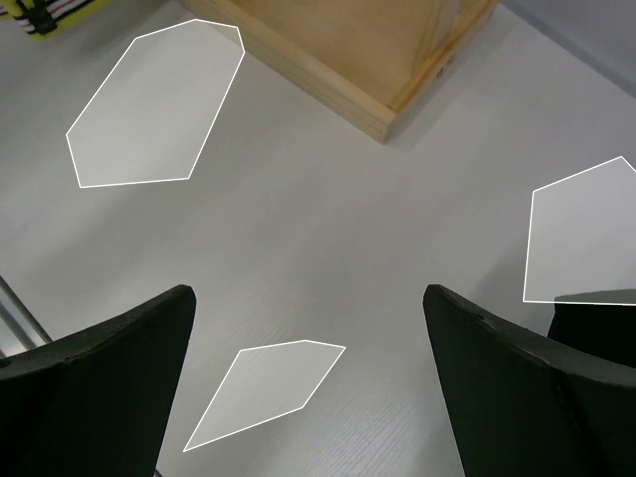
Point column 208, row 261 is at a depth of 44.4 cm.
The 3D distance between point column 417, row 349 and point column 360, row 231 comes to 14.4 cm.
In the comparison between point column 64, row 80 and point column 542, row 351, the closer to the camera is point column 542, row 351.
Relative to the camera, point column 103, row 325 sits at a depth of 10.2 cm.
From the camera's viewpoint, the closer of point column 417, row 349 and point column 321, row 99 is point column 417, row 349.
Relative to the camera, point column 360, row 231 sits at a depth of 45.1 cm.
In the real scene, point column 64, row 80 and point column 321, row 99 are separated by 34.3 cm, point to point.
